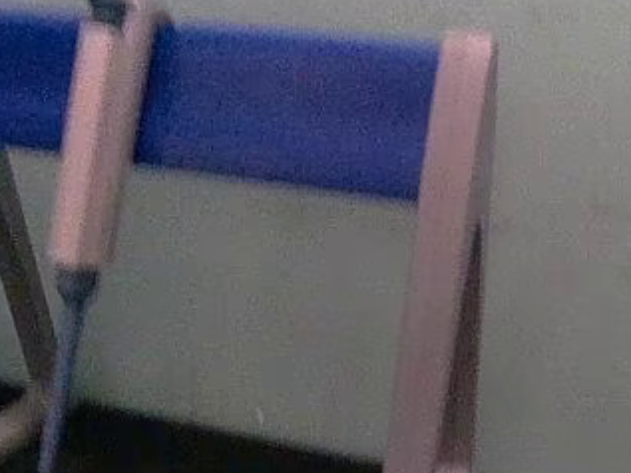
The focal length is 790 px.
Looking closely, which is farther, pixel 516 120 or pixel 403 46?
pixel 516 120

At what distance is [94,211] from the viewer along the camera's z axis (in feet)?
1.152

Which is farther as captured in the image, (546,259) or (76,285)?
(546,259)

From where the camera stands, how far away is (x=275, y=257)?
504mm

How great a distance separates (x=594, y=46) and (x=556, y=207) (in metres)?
0.090

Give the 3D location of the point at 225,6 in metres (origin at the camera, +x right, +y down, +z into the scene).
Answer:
(-0.051, -0.135, 0.474)

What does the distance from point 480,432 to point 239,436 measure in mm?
164

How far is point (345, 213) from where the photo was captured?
0.481 meters

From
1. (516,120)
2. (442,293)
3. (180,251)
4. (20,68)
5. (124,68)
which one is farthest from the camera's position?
(180,251)

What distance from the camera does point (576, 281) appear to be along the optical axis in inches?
17.23

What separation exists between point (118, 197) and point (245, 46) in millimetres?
87

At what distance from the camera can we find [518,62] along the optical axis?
0.420 metres

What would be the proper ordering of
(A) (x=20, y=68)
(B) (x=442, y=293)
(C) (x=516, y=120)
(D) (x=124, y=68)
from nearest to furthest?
(B) (x=442, y=293) → (D) (x=124, y=68) → (A) (x=20, y=68) → (C) (x=516, y=120)

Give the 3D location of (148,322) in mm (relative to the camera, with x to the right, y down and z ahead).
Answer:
(-112, 59, 550)

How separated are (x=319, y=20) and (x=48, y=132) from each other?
6.36 inches

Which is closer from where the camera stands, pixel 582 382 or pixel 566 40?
pixel 566 40

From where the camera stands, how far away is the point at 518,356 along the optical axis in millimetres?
460

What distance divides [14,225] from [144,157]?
0.155 metres

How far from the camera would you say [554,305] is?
0.445m

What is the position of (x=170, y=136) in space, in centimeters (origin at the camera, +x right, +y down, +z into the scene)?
(-6.4, -4.5, 36.6)

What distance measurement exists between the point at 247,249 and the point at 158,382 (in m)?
0.124

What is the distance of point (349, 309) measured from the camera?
1.624ft

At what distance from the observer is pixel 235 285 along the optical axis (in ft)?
1.702
